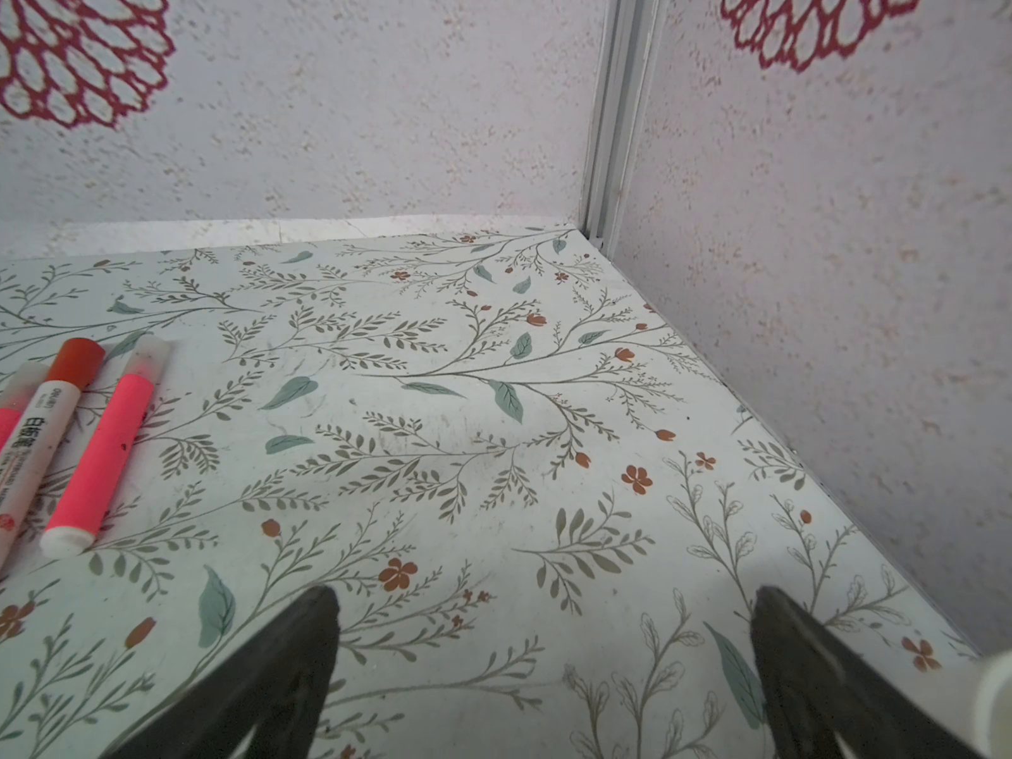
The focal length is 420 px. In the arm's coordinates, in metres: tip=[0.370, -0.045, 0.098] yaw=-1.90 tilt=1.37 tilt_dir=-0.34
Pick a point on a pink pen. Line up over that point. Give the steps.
Pink pen: pixel (67, 539)
Going straight down, the gripper lands at: (528, 734)
Offset right in the picture ~ -0.190 m
Offset up in the picture ~ 0.054 m
Picture right, in the arm's axes = (cos(yaw), sin(yaw)) = (cos(-1.90), sin(-1.90)) = (-0.323, -0.946)
Picture up, in the arm's axes = (-sin(yaw), cos(yaw)) = (0.946, -0.323)
Move = offset right * picture right + offset up * picture up = -0.190 * (-0.323, -0.946) + 0.054 * (0.946, -0.323) = (0.112, 0.162) m
Target = tip + move = (0.370, -0.045) + (0.112, 0.162) = (0.482, 0.117) m
Length of the move = sqrt(0.112**2 + 0.162**2) = 0.197 m
Lined up before moving (within 0.02 m)? 0.197 >= 0.02, so no
